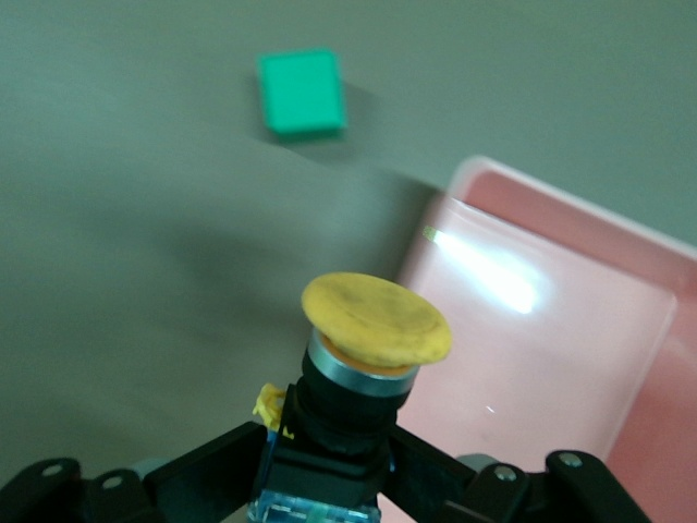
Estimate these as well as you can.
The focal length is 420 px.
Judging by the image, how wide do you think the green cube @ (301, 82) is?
0.053 m
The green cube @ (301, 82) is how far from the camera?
0.278 m
